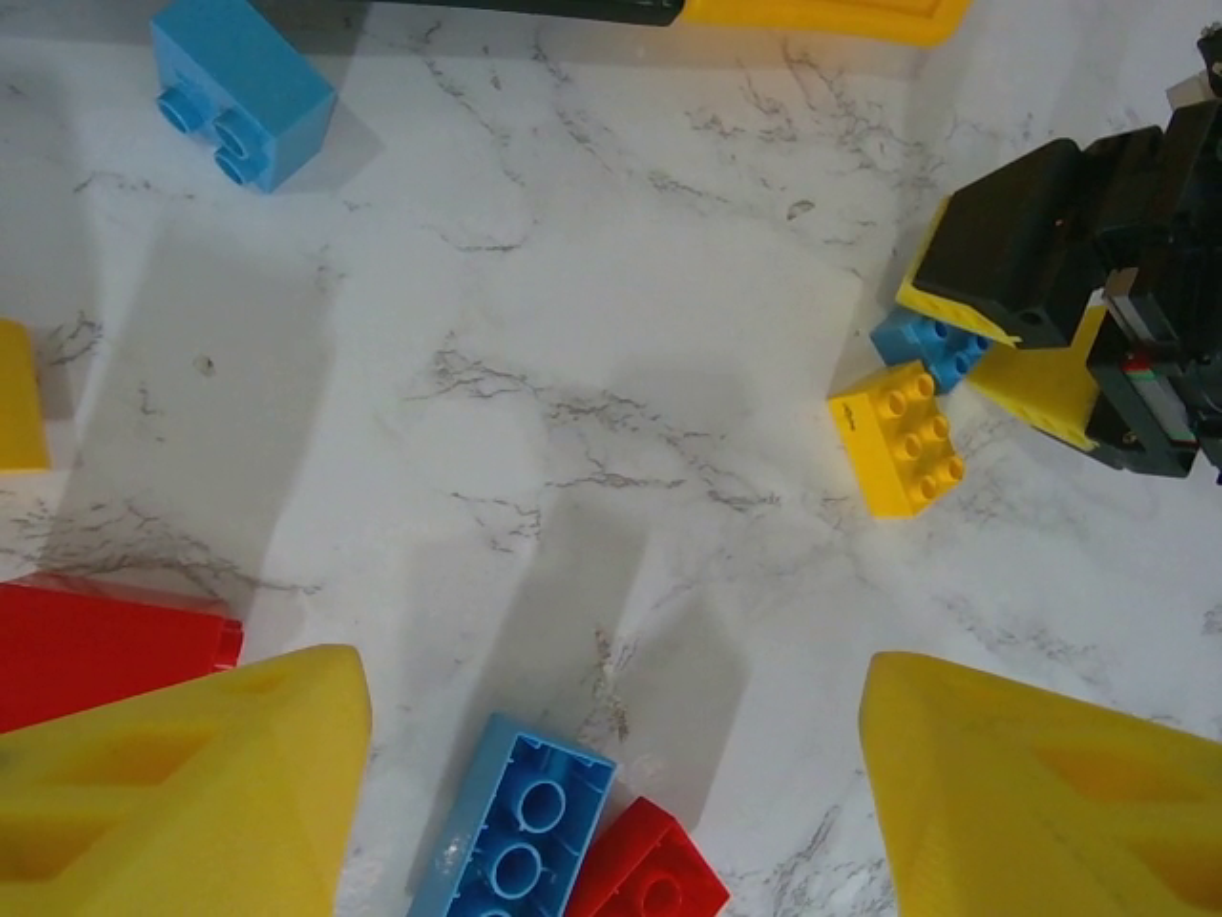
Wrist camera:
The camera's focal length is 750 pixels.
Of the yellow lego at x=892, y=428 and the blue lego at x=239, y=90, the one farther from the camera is the yellow lego.
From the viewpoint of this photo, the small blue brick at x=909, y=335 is 27.2cm away.
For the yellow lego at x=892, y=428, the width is 3.6cm.
